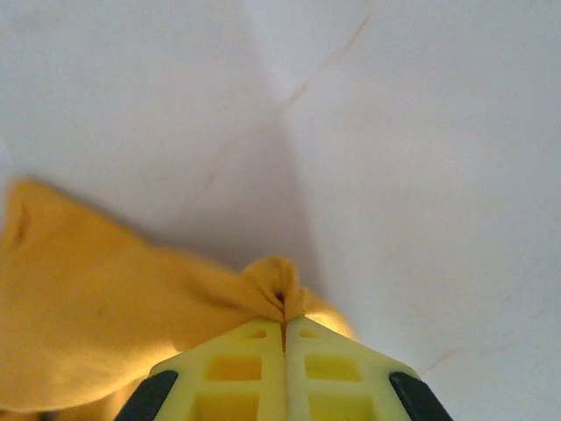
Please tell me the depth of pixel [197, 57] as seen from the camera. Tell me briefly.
The depth is 16.8 cm.
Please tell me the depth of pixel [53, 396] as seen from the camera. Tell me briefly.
The depth is 17.5 cm.
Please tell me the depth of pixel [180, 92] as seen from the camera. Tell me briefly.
The depth is 17.2 cm.
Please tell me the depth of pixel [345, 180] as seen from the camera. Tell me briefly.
The depth is 17.7 cm.
